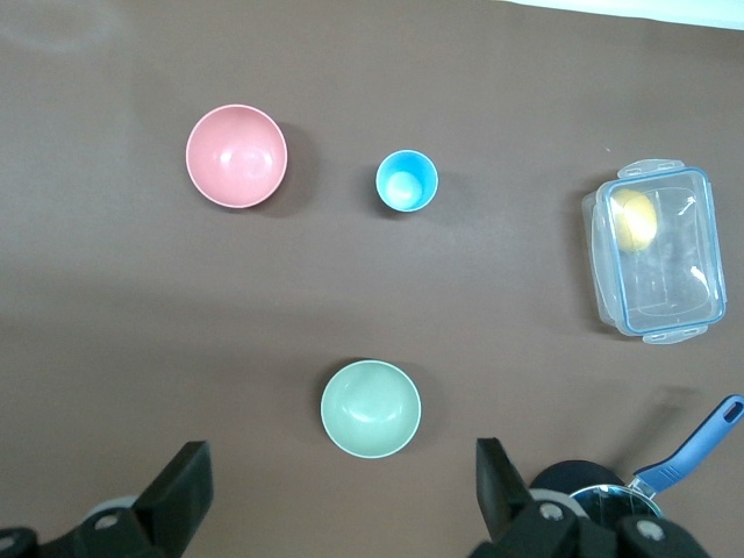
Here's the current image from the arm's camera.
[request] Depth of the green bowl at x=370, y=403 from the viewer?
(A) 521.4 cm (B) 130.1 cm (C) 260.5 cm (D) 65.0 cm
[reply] D
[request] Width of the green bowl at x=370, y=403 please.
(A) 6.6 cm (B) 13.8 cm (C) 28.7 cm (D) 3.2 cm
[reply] B
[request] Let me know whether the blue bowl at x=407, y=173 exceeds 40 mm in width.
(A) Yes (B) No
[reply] A
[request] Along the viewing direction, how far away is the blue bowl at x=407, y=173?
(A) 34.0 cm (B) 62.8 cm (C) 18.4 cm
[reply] B
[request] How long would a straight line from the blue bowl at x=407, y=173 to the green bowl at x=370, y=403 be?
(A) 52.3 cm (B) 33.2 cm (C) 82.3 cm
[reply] B
